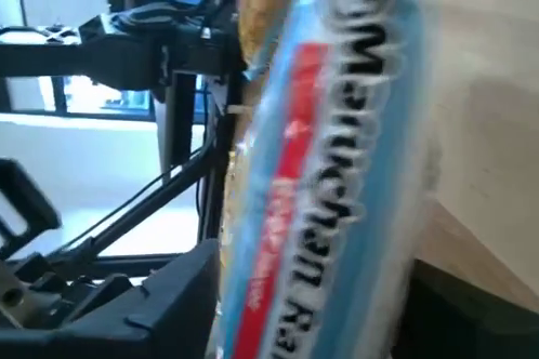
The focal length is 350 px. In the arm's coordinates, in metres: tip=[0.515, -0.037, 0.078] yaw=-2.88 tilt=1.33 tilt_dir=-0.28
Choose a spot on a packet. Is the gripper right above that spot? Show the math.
Packet: at (337, 169)
Going straight down, the gripper lands at: (487, 253)
Gap right in the picture ≈ 0.049 m (measured parallel to the ground, though from here the point appears left of the landing spot)
Gap up in the picture ≈ 0.015 m
Picture right, in the arm's axes = (cos(yaw), sin(yaw)) = (cos(-2.88), sin(-2.88)) = (-0.966, -0.259)
Picture up, in the arm's axes = (-sin(yaw), cos(yaw)) = (0.259, -0.966)
Move = gap right × picture right + gap up × picture up = 0.049 × (-0.966, -0.259) + 0.015 × (0.259, -0.966) = (-0.043, -0.027) m
New position = tip + move = (0.515, -0.037) + (-0.043, -0.027) = (0.472, -0.064) m
Length of the move = √((-0.043)² + (-0.027)²) = 0.051 m
Lined up (within 0.02 m)? 0.051 ≥ 0.02, so no
